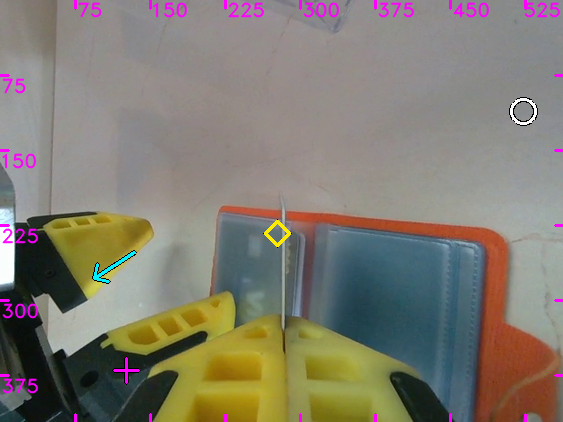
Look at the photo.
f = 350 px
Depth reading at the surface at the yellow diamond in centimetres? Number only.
17.5
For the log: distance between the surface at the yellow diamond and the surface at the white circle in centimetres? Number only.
11.1
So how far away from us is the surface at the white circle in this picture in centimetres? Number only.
11.0
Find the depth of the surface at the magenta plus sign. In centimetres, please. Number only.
12.1
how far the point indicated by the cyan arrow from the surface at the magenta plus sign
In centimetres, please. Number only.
12.5
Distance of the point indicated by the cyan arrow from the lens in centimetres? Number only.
22.6
